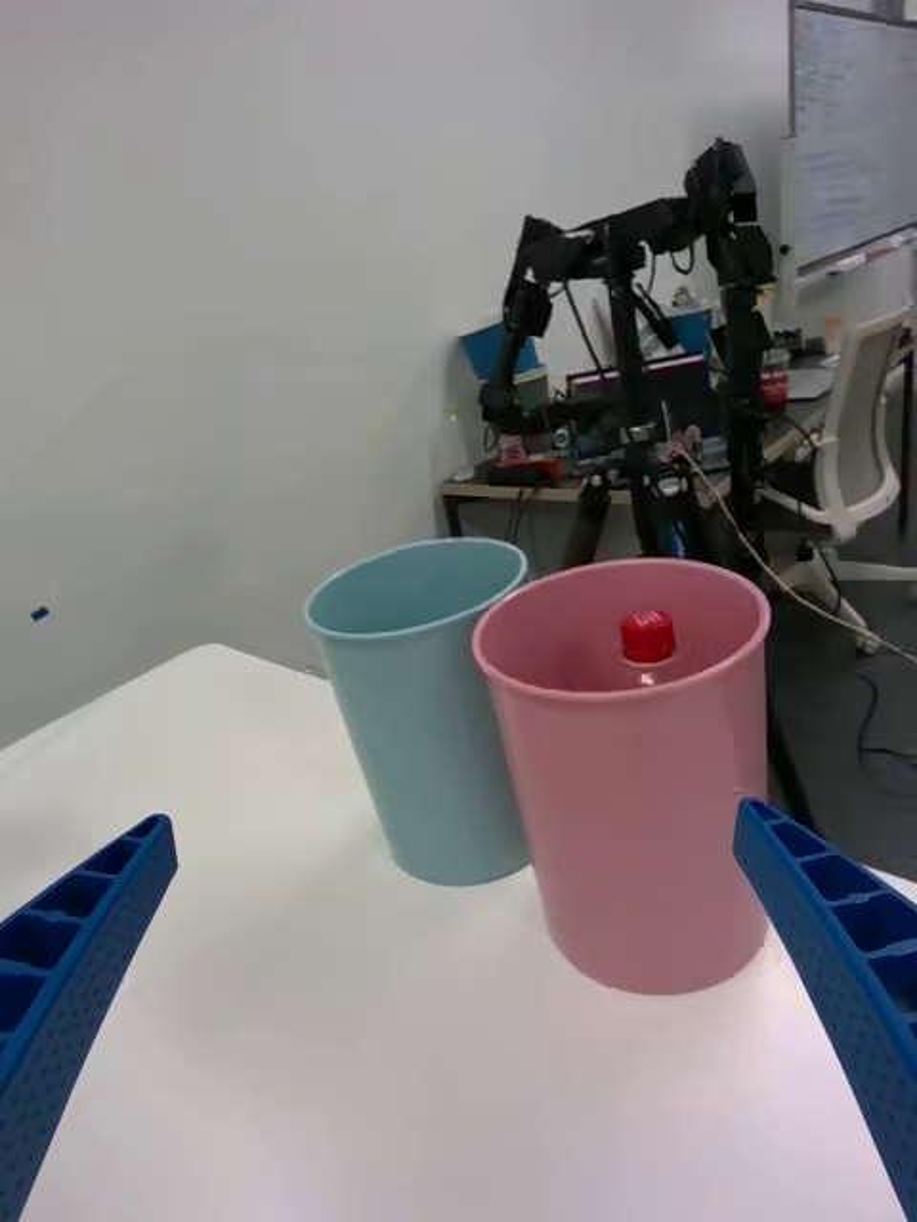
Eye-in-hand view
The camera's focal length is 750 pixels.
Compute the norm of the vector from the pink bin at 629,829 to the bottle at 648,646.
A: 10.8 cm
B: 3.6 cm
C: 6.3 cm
A
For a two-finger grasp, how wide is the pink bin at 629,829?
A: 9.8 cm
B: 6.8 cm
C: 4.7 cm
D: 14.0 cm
D
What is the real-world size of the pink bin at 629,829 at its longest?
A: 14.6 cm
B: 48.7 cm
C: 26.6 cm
C
